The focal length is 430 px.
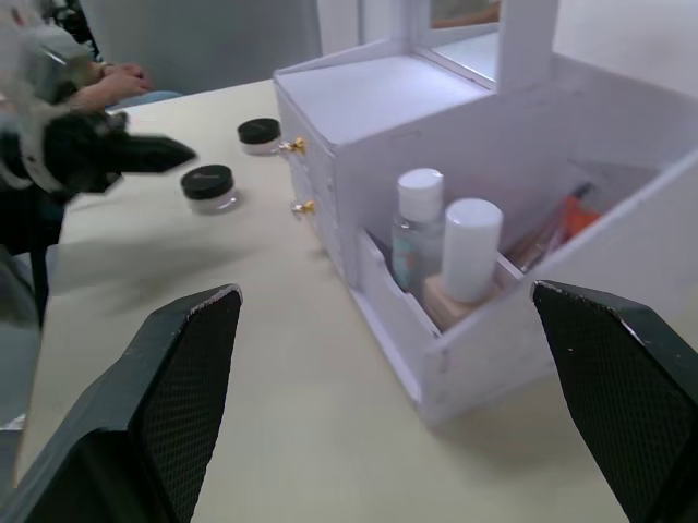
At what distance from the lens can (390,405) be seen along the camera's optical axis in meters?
0.249

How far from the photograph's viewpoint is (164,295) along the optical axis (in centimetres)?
33.6

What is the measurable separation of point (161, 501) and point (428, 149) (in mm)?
241

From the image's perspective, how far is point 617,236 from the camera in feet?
0.650

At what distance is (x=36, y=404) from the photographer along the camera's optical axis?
0.883ft

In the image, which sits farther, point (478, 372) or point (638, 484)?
point (478, 372)

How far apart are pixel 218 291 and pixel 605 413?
3.04 inches

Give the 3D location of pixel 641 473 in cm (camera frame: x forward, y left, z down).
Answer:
(6.7, -4.5, 3.4)

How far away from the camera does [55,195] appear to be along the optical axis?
13.58 inches

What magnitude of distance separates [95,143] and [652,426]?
14.71 inches

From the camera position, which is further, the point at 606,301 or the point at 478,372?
the point at 478,372

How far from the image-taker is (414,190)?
0.713 feet

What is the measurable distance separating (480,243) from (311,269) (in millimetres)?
184

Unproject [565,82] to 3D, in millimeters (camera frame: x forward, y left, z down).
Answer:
(283, -141, -114)

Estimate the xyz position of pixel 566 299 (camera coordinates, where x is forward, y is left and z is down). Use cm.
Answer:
(8.7, -4.3, 0.9)

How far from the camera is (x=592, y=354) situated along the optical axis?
0.079m

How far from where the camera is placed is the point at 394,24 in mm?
374

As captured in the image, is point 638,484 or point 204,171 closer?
point 638,484

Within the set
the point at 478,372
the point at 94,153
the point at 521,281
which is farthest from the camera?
the point at 94,153

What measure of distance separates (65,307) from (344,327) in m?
0.223

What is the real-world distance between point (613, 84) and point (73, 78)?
1.221 ft

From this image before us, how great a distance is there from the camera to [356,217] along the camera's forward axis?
276mm

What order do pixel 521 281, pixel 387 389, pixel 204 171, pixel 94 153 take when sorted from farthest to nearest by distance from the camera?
1. pixel 204 171
2. pixel 94 153
3. pixel 387 389
4. pixel 521 281
